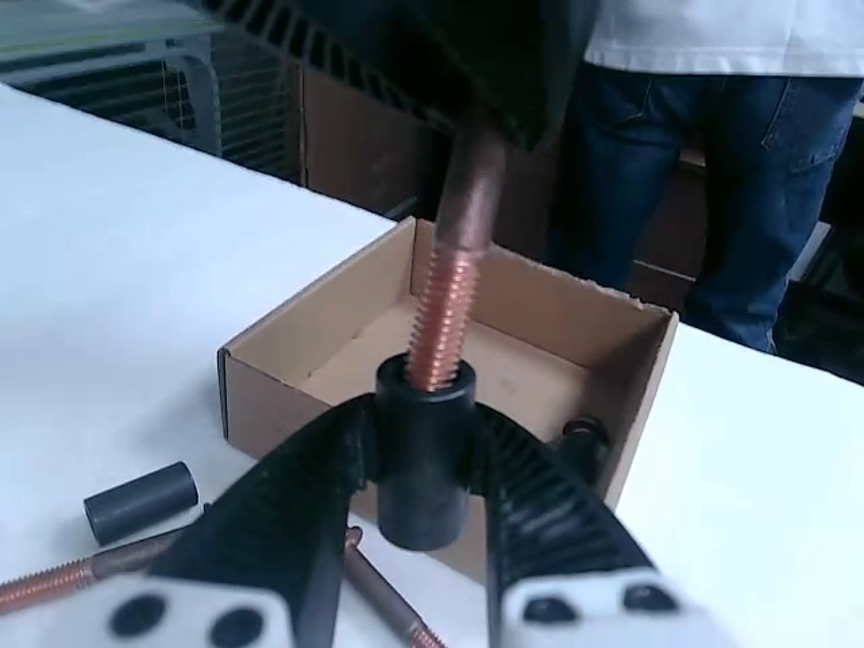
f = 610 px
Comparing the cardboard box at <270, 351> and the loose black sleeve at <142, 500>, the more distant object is the cardboard box.
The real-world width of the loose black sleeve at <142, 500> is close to 2 centimeters.
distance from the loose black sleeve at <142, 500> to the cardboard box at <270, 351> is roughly 8 centimeters
